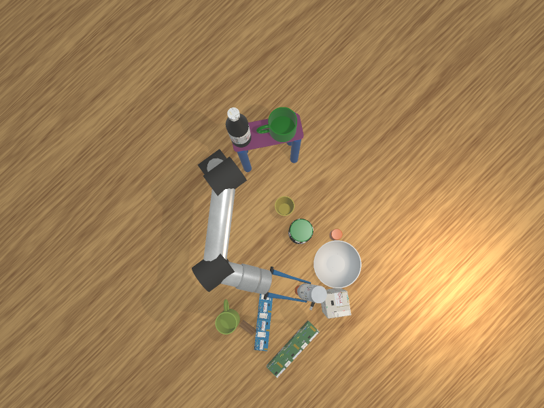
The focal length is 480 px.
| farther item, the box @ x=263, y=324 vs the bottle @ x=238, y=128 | box |
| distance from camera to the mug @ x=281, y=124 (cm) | 140 |
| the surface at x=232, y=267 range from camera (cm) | 125 |
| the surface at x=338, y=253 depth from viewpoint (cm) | 165 |
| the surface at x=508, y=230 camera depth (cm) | 166 |
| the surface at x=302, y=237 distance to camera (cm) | 153 |
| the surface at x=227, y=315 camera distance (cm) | 164 |
